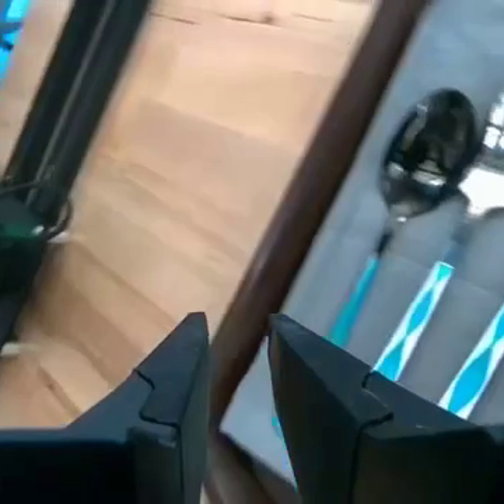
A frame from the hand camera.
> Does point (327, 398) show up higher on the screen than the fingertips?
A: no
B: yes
A: no
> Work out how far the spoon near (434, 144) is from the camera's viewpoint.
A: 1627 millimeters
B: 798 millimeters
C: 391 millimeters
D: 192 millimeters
D: 192 millimeters
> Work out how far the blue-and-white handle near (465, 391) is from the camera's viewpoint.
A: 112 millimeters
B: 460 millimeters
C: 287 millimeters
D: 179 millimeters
D: 179 millimeters
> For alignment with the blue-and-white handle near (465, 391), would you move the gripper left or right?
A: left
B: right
B: right
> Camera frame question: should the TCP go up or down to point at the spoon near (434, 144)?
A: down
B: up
B: up
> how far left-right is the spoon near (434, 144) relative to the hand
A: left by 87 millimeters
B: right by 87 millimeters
B: right by 87 millimeters
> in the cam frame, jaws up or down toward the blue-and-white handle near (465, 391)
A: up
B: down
B: down
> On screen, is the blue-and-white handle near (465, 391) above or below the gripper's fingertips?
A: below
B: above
A: below
